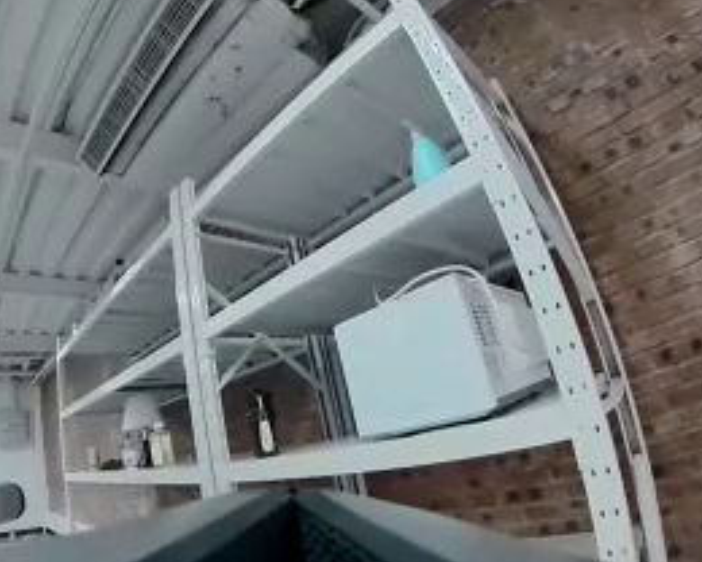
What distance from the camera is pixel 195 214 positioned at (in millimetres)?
1251

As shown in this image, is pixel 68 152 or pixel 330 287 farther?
pixel 68 152

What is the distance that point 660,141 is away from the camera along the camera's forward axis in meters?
1.000

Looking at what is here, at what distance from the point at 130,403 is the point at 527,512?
5.770ft

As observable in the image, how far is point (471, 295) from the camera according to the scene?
0.712 m

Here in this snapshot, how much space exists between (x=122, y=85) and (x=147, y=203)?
134.3 centimetres

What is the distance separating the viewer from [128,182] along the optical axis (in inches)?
79.13

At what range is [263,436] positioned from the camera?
101.7cm

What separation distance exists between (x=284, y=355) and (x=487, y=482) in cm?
82.9

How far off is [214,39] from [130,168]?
2.835 feet

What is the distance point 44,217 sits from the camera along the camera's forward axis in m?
2.487

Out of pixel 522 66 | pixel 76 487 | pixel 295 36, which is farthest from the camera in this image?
pixel 76 487

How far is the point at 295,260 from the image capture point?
5.665 feet

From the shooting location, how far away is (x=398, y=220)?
0.748m

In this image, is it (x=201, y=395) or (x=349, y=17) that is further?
(x=349, y=17)

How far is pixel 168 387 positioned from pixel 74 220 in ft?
5.436

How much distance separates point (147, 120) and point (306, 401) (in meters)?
1.526

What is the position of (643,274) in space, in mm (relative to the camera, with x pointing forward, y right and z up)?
(1012, 806, 21)

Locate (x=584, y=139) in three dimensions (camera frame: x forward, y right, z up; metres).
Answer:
(1.140, 0.716, 0.428)

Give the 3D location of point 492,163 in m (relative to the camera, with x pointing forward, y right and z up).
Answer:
(0.643, 0.233, 0.190)

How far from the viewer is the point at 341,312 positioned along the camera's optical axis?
4.312 feet

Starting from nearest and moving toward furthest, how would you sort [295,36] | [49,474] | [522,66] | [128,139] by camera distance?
1. [522,66]
2. [295,36]
3. [128,139]
4. [49,474]

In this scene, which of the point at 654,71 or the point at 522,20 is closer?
the point at 654,71
